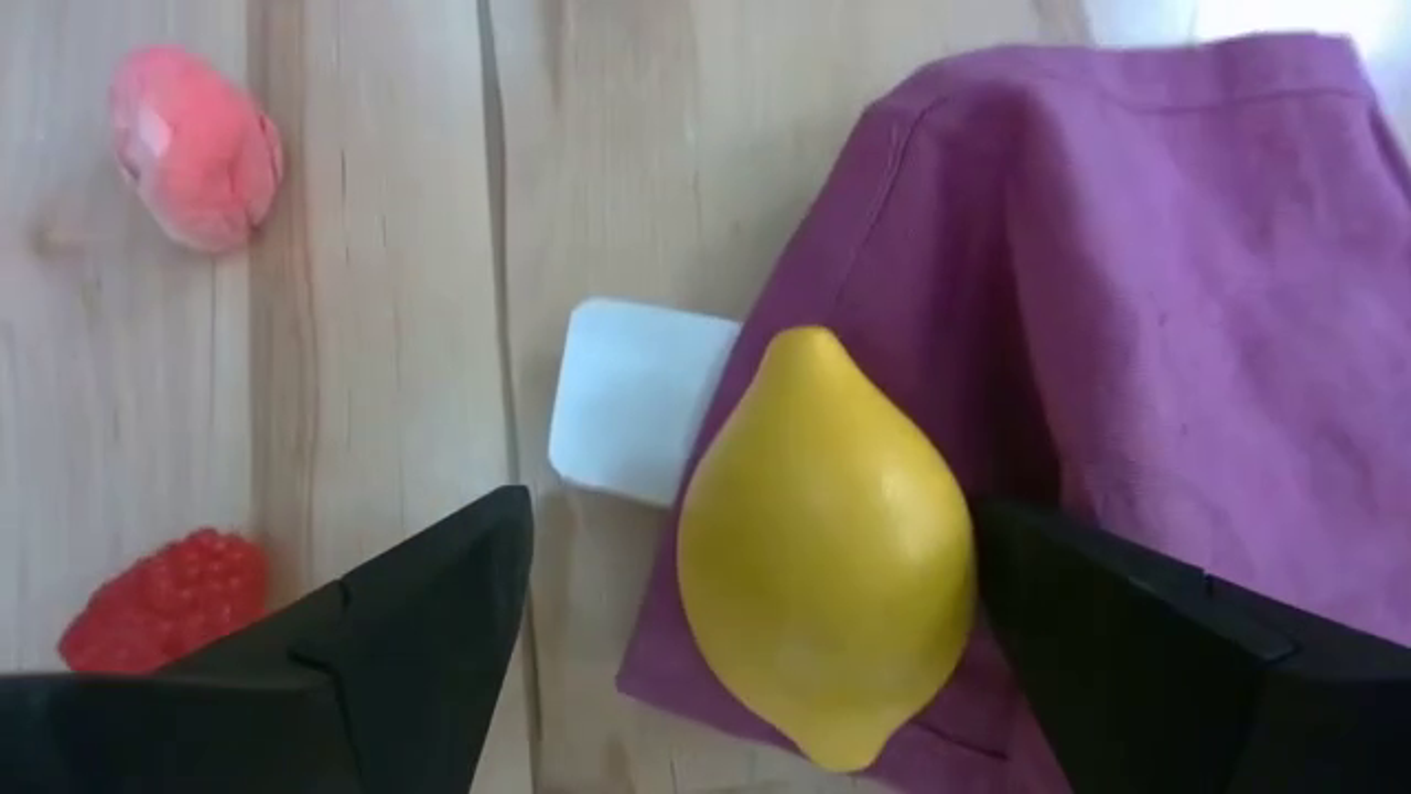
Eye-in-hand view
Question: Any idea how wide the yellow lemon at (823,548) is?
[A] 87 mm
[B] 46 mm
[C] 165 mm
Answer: [B] 46 mm

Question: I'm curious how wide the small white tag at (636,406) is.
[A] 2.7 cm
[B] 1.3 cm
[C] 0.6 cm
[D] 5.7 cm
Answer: [A] 2.7 cm

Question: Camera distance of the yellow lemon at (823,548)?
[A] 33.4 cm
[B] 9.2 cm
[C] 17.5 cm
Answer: [B] 9.2 cm

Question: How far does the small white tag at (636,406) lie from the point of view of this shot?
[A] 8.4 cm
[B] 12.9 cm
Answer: [B] 12.9 cm

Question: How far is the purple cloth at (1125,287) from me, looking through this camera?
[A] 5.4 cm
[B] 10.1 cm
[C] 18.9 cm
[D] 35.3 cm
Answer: [B] 10.1 cm

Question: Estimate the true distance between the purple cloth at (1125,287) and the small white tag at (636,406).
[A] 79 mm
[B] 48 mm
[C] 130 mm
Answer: [A] 79 mm

